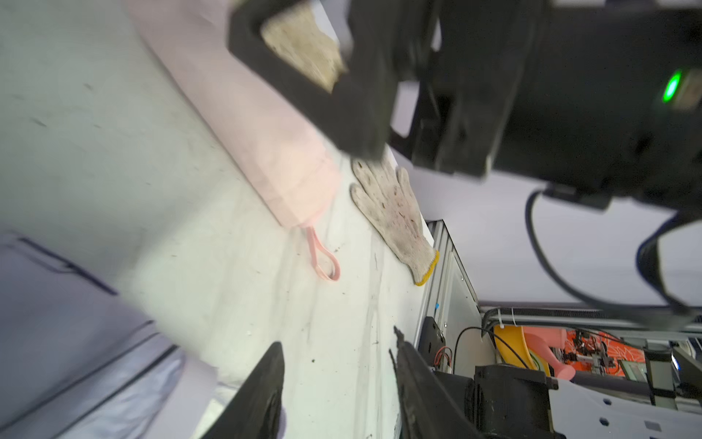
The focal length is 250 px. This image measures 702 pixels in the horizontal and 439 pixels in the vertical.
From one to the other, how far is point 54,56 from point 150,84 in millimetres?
40

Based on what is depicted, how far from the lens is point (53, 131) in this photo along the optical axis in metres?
0.122

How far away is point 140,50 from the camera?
157 mm

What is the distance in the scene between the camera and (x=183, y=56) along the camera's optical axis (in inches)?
5.76

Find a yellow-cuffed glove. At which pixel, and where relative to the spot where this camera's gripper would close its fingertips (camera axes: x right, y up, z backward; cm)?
[395,212], offset (7.2, 5.5, -26.8)

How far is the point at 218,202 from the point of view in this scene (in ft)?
0.583

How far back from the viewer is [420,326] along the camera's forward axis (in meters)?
0.386

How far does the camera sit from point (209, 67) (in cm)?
15.0

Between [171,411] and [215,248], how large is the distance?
0.282ft

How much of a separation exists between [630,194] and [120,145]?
244 mm

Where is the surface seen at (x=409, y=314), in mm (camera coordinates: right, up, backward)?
(94, -135, -362)

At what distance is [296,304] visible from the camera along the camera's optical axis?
21.4cm

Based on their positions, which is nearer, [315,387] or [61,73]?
[61,73]

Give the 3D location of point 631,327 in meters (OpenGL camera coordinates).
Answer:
(0.556, -0.202, -0.477)

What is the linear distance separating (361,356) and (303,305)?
9.9cm

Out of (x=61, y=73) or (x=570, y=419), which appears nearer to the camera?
(x=61, y=73)

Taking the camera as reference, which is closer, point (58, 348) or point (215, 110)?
point (58, 348)

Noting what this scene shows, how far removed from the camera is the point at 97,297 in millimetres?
103
